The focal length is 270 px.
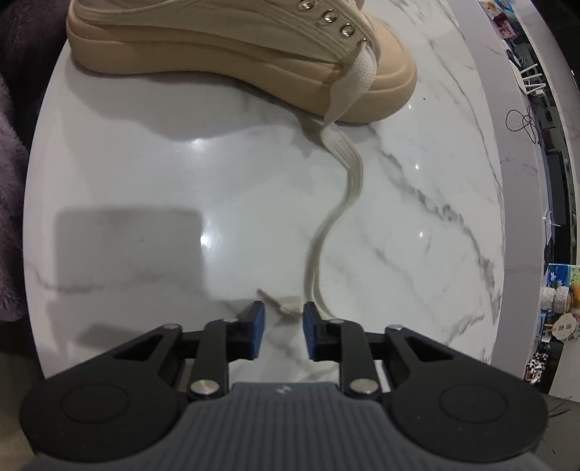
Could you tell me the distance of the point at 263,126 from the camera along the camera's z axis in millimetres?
171

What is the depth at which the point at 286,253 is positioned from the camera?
18.0 cm

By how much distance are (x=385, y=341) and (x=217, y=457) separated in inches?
2.93

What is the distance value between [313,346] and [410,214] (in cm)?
18.3

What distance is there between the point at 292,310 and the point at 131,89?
7.28 inches

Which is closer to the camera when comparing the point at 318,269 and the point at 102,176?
the point at 102,176

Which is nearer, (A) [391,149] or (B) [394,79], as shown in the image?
(B) [394,79]

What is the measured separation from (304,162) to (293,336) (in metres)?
0.122

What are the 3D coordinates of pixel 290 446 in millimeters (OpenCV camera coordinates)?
(1, 35, 37)

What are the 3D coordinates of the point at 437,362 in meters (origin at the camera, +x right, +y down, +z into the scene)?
(0.041, 0.032, 0.060)

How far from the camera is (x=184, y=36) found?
0.102m

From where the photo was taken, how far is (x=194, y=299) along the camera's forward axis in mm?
155

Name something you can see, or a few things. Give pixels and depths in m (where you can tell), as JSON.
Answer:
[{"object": "shoe", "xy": [236, 47], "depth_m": 0.117}, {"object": "purple fluffy fabric", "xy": [11, 181]}]

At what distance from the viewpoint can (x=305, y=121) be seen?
0.184 meters

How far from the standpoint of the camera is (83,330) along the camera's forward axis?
0.125 metres

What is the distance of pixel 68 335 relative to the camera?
12.0 centimetres

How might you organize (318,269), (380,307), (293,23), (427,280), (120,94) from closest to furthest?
(293,23)
(120,94)
(318,269)
(380,307)
(427,280)

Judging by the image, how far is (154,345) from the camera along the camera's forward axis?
0.264 ft
